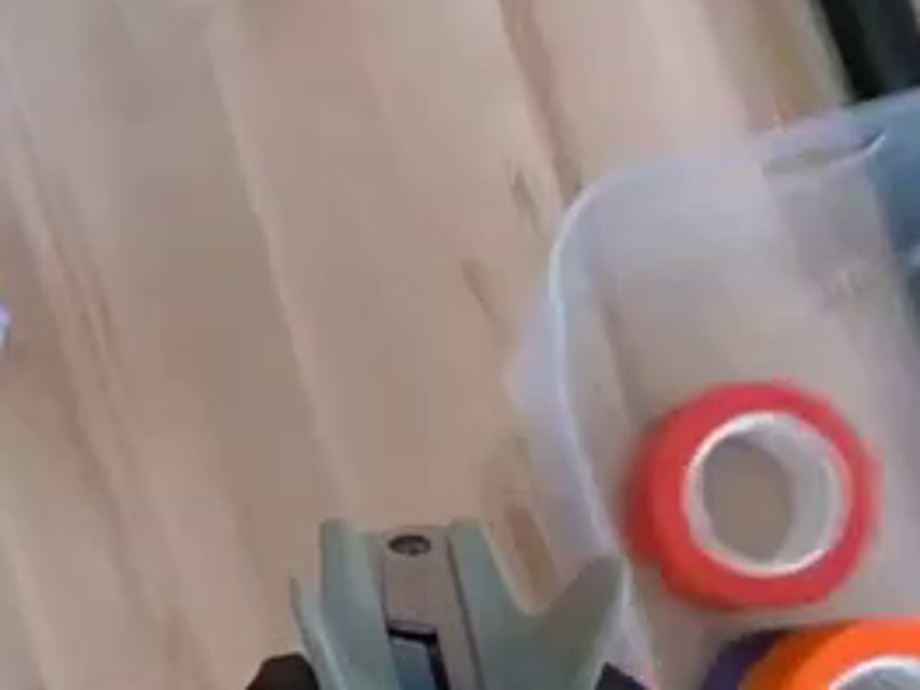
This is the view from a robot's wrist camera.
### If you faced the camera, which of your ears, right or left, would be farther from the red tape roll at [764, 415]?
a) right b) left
a)

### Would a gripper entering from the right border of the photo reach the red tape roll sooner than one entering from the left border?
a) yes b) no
a)

